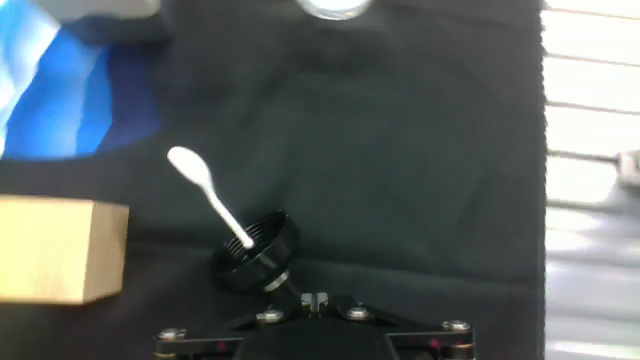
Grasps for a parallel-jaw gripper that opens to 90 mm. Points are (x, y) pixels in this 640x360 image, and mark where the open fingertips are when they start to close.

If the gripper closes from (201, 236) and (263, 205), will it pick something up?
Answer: Yes

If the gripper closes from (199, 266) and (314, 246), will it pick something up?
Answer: Yes

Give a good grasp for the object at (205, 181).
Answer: [[208, 230], [302, 201]]

